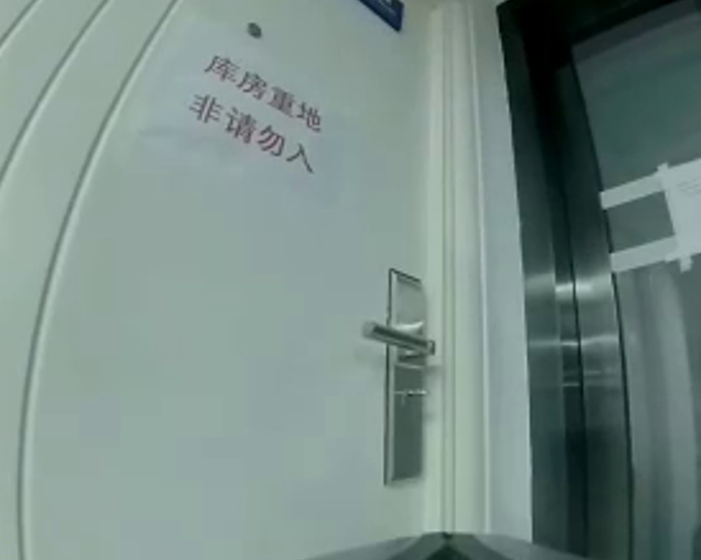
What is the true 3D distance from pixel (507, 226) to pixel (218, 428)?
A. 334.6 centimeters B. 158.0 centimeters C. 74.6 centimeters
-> C. 74.6 centimeters
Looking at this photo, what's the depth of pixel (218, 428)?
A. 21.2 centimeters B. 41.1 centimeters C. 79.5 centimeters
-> B. 41.1 centimeters
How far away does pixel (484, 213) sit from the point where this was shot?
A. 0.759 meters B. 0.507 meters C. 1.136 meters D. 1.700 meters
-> A. 0.759 meters
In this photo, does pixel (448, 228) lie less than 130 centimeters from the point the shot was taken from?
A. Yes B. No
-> A. Yes
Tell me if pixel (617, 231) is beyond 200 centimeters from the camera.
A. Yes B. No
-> B. No
